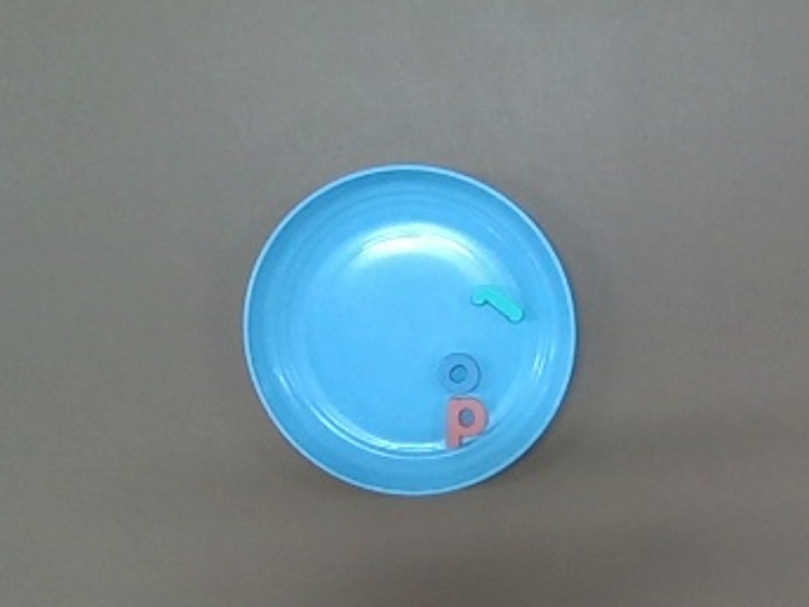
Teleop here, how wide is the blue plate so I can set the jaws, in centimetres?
around 19.6 centimetres
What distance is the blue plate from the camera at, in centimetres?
around 56.2 centimetres
